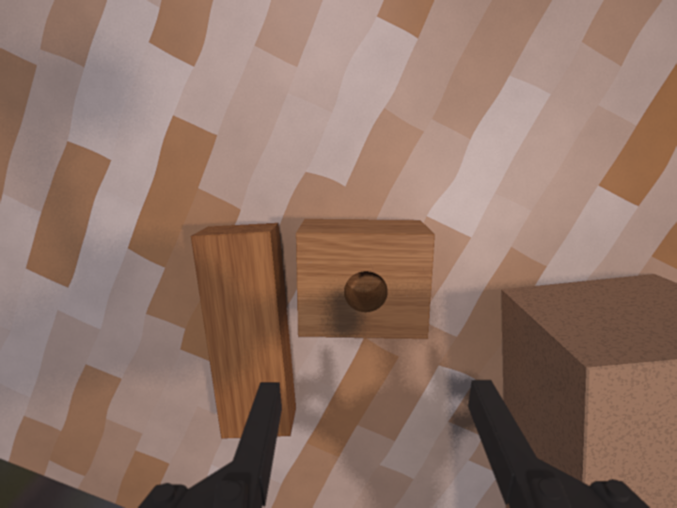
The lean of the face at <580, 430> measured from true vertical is 2°.
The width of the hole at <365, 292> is 23 mm.
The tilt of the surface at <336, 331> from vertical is 90°.
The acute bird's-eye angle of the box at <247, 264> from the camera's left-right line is 87°.
